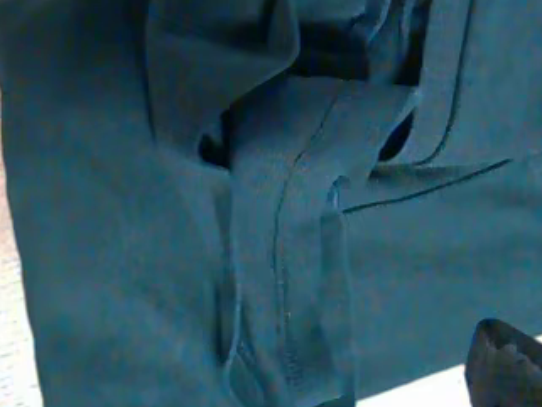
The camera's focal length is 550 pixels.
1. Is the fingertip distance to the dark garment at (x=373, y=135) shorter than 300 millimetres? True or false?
True
